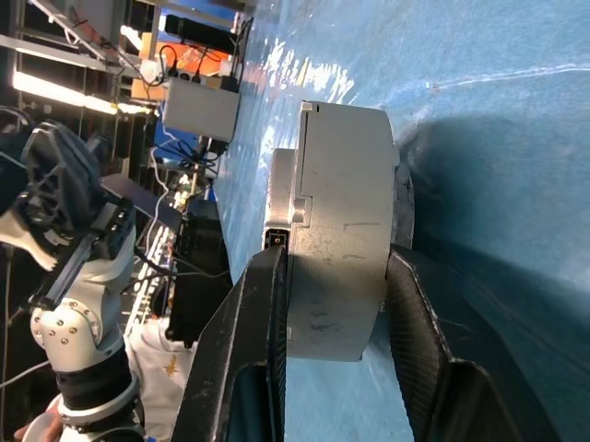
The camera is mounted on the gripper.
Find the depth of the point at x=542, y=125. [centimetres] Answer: About 8.7 centimetres
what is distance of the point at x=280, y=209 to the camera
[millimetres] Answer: About 98 millimetres
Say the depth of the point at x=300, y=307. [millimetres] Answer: About 95 millimetres
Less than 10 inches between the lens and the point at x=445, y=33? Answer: Yes
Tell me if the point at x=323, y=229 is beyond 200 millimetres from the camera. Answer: No
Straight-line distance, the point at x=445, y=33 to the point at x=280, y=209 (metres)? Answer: About 0.092 metres
